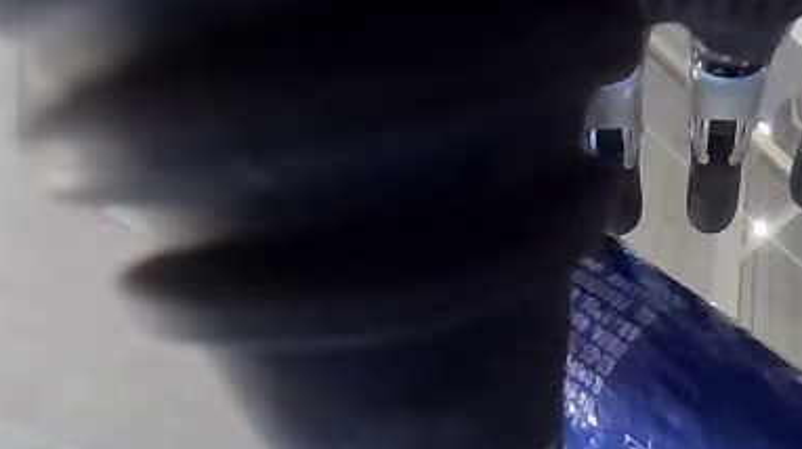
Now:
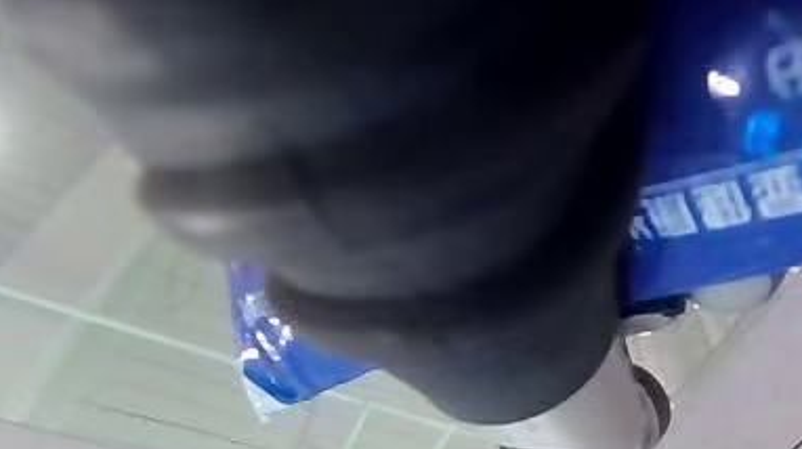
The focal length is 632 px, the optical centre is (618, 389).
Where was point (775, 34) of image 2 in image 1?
moved
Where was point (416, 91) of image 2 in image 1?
moved
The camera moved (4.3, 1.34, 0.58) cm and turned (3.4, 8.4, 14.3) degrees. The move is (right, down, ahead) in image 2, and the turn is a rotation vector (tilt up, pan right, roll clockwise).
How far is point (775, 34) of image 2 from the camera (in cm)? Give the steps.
Same point in image 1: it moved, so can't triangulate
Depth ~ 7.6 cm
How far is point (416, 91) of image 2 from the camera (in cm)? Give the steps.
Same point in image 1: it moved, so can't triangulate
Depth ~ 5.6 cm
